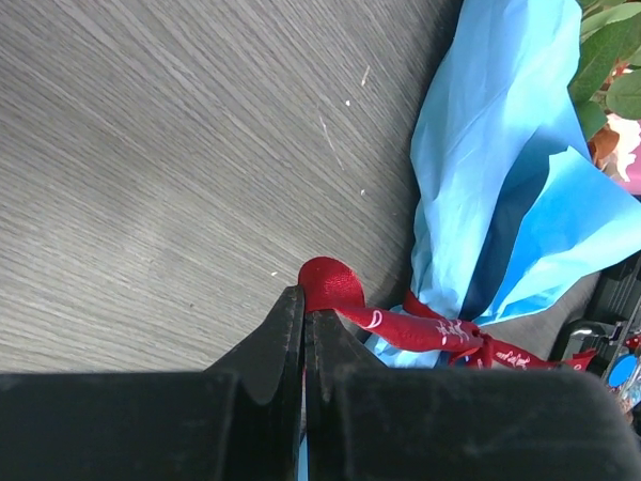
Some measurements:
camera range to the blue paper cone at x=498, y=141	22.9 cm.
camera-to-point at x=356, y=95 distance	25.0 cm.
the point at x=356, y=95 → the blue paper cone at x=498, y=141 length	7.8 cm.
Distance (the point at x=444, y=201, the point at x=540, y=94)	6.9 cm.
viewer distance to the point at x=395, y=22	24.8 cm.
measured depth of the point at x=444, y=201	24.9 cm.
viewer distance to the point at x=28, y=331	18.8 cm.
